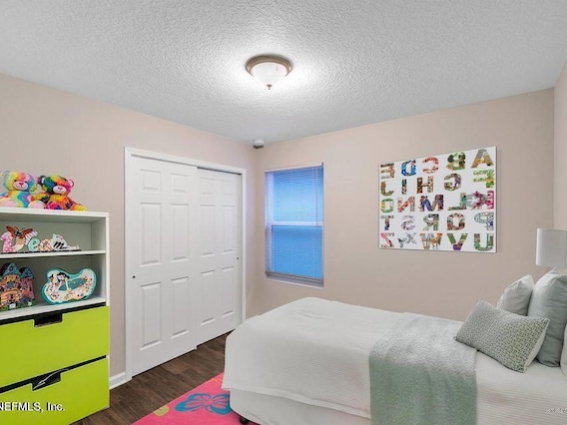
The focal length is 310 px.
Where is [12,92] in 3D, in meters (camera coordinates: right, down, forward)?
(-1.95, -0.86, 2.20)

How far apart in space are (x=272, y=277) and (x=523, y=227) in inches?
110

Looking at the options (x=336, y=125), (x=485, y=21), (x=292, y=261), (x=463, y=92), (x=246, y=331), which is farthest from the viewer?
(x=292, y=261)

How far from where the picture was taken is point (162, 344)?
3167 mm

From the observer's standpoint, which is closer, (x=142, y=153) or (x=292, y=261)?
(x=142, y=153)

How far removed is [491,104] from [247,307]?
140 inches

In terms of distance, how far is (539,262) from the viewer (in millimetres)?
1932

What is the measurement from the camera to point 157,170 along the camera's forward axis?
3145 mm

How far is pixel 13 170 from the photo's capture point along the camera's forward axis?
2194 millimetres

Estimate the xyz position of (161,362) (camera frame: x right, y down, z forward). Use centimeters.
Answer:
(-124, 152, 314)

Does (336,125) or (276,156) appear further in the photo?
(276,156)

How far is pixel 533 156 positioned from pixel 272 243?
2908mm

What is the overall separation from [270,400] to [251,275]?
2.35 metres

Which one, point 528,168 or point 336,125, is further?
point 336,125

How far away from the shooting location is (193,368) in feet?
9.94

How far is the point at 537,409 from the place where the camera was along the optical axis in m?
1.35

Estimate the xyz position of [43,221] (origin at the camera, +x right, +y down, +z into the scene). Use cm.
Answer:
(-180, 7, 230)

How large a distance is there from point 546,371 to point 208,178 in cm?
330

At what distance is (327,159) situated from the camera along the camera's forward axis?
3752mm

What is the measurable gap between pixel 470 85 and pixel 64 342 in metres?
3.52

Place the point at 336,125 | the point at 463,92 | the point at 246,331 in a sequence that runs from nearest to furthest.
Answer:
the point at 246,331
the point at 463,92
the point at 336,125

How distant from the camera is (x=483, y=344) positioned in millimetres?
1667

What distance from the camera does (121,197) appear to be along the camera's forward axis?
282cm
